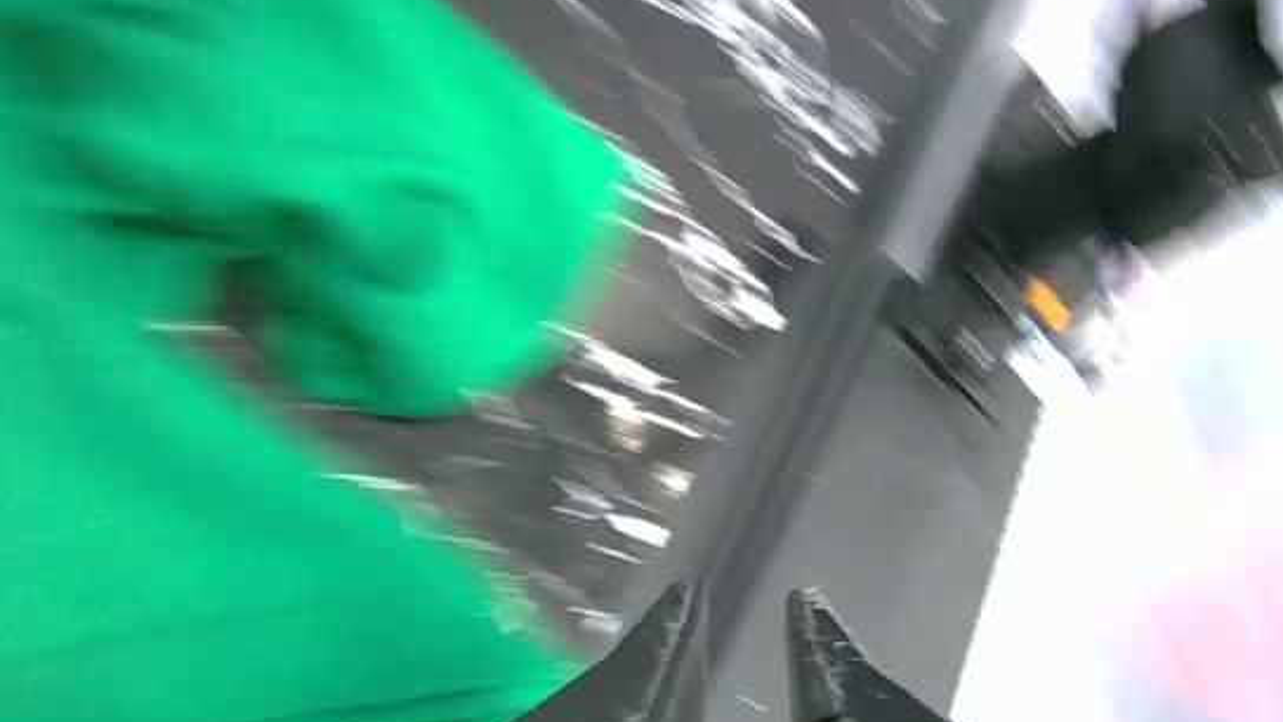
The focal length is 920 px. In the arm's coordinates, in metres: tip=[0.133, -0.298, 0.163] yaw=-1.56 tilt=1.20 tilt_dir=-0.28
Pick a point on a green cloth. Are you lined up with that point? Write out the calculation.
Green cloth: pixel (248, 102)
Going straight down, the gripper lands at: (442, 659)
Error right in the image ≈ -0.073 m
Error up in the image ≈ 0.136 m
Image right, in the arm's axes = (cos(yaw), sin(yaw)) = (cos(-1.56), sin(-1.56)) = (0.011, -1.000)
Image up, in the arm's axes = (-sin(yaw), cos(yaw)) = (1.000, 0.011)
Move = error right · image right + error up · image up = -0.073 · (0.011, -1.000) + 0.136 · (1.000, 0.011) = (0.135, 0.074) m
Target = tip + move = (0.133, -0.298) + (0.135, 0.074) = (0.268, -0.224) m
Length of the move = √(0.135² + 0.074²) = 0.154 m
Lined up (within 0.02 m)? 0.154 ≥ 0.02, so no
